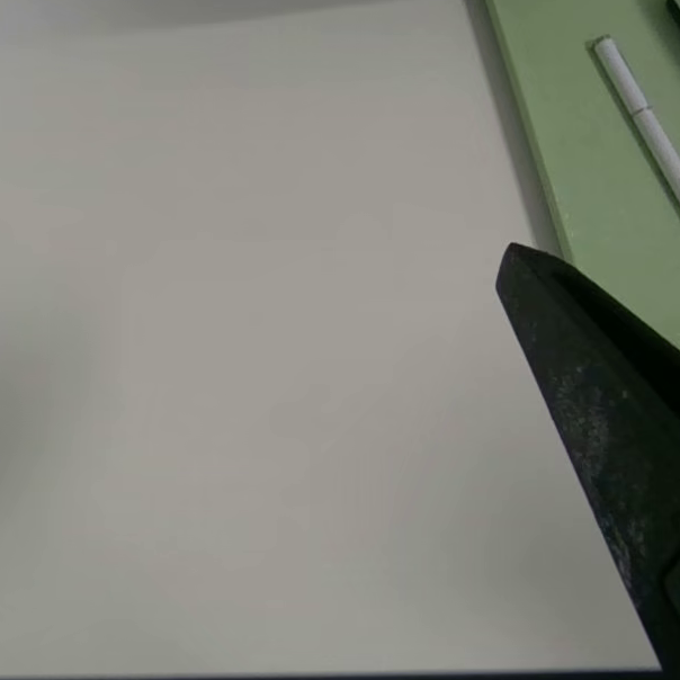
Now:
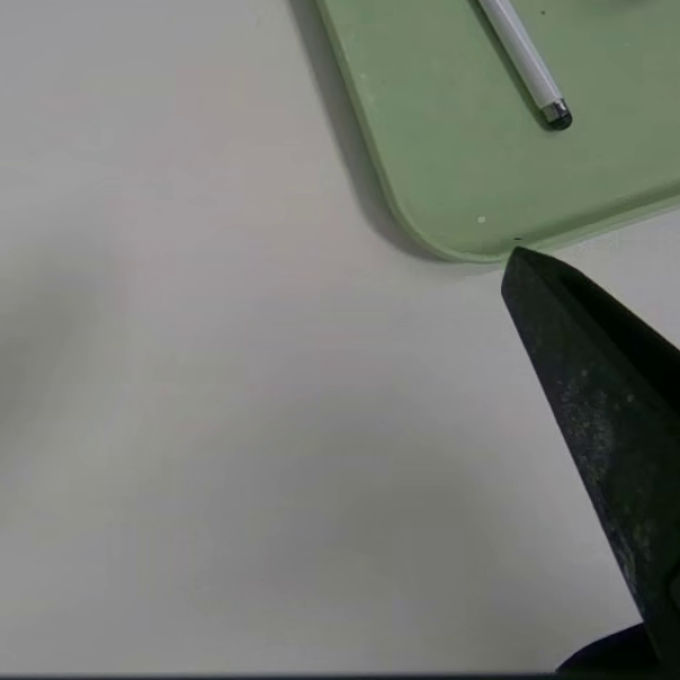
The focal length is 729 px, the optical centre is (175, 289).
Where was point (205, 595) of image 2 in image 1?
[399, 590]
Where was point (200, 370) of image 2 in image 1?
[415, 412]
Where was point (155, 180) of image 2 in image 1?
[396, 267]
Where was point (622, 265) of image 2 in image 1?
out of view
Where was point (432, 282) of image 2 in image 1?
hidden
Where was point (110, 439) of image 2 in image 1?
[339, 451]
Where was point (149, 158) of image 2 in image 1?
[393, 250]
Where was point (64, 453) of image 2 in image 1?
[302, 454]
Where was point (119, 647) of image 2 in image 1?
[325, 617]
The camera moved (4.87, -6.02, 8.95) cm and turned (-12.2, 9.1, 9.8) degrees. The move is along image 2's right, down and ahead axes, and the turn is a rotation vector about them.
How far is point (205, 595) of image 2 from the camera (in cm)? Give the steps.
Match in image 1: (399, 590)
Lens distortion: small
Without the rotation = (399, 590) rotated by (12.2, -9.1, -9.8) degrees = (299, 385)
Parallax in y = 385 - 595 = -210 px
Pixels from centre = 385 - 289 = 96 px
Depth = (focal length * move down - pixels from centre * move ahead) / parallax = (729 * (-6.02) - 96 * 8.95) / (-210) = (-4388.58 - 859.2) / (-210) = -5247.78 / (-210) = 25.0 cm
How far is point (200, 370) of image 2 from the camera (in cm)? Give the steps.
Match in image 1: (415, 412)
Lens distortion: small
Without the rotation = (415, 412) rotated by (12.2, -9.1, -9.8) degrees = (294, 223)
Parallax in y = 223 - 370 = -147 px
Pixels from centre = 223 - 289 = -66 px
Depth = (focal length * move down - pixels from centre * move ahead) / parallax = (729 * (-6.02) - (-66) * 8.95) / (-147) = (-4388.58 - (-590.7)) / (-147) = -3797.88 / (-147) = 25.8 cm
